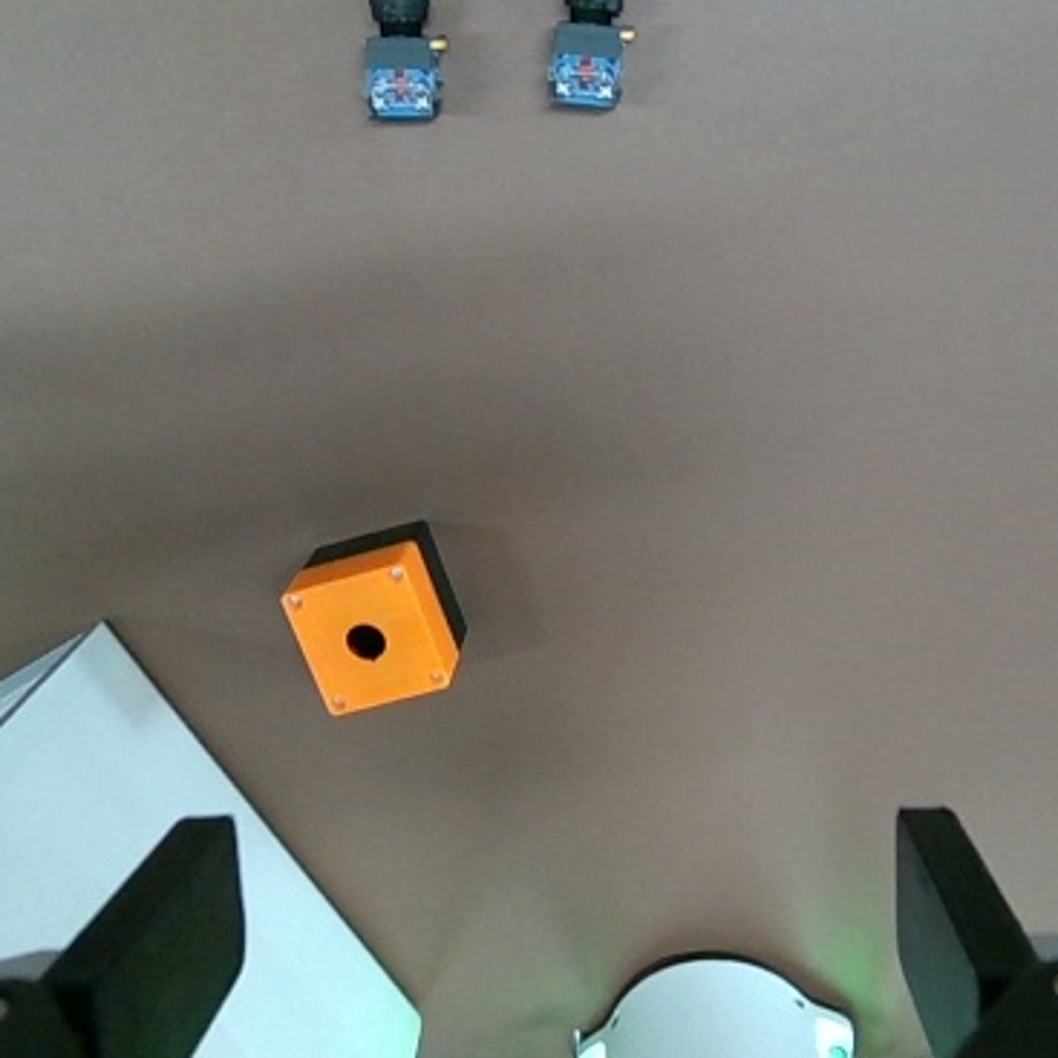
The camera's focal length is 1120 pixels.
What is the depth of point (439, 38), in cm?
57.2
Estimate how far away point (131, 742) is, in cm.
63.9
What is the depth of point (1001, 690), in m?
0.680
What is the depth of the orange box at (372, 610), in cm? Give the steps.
Actual size ≈ 9.4 cm
Edge pixels: (349, 541), (401, 697)
Apparent size = √((401 - 349)² + (697 - 541)²) = 164 px
Depth = focal length · actual size / apparent size = 1120 · 9.4 / 164 = 64.2 cm
